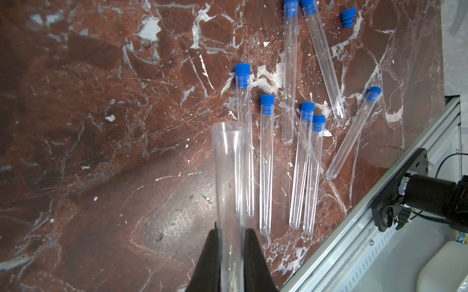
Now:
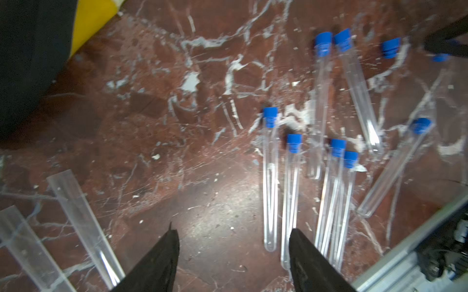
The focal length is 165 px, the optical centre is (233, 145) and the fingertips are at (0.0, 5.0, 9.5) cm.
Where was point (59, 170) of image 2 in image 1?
out of view
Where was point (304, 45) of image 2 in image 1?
[273, 4]
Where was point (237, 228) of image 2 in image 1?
[213, 198]
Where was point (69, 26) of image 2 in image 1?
out of view
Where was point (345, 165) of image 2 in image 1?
[314, 129]
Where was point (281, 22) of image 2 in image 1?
out of view
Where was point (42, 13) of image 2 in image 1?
out of view
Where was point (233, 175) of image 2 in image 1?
[206, 141]
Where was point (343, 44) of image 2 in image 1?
[308, 6]
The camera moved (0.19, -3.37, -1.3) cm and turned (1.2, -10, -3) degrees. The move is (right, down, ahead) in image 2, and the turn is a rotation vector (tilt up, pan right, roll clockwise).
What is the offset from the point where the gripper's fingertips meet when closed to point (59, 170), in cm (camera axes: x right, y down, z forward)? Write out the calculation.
In image 1: out of view, so can't triangulate
Estimated depth ≈ 14.6 cm
Right of the camera ≈ -15.5 cm
Down from the camera ≈ 2.1 cm
From the fingertips = (right, down, depth) - fingertips = (-15.5, 2.1, 14.6) - (0.0, 5.0, 9.5) = (-15.5, -2.9, 5.1) cm
Would the fingertips close on that exact spot? no
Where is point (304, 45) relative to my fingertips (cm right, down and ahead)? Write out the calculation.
In image 1: (273, 4)
Lens distortion: small
Without the rotation = (273, 4) rotated by (-1.2, 10, 3) degrees = (312, 4)
Parallax in y = 4 - 45 = -41 px
Pixels from centre = 4 - 145 = -141 px
Depth = (focal length · move down - pixels from centre · move ahead) / parallax = (165 · (-3.37) - (-141) · (-1.3)) / (-41) = (-556.05 - 183.3) / (-41) = -739.35 / (-41) = 18.0 cm
Right of the camera ≈ 7.9 cm
Down from the camera ≈ -10.3 cm
From the fingertips = (right, down, depth) - fingertips = (7.9, -10.3, 18.0) - (0.0, 5.0, 9.5) = (7.9, -15.3, 8.5) cm
Would the fingertips close on that exact spot? no
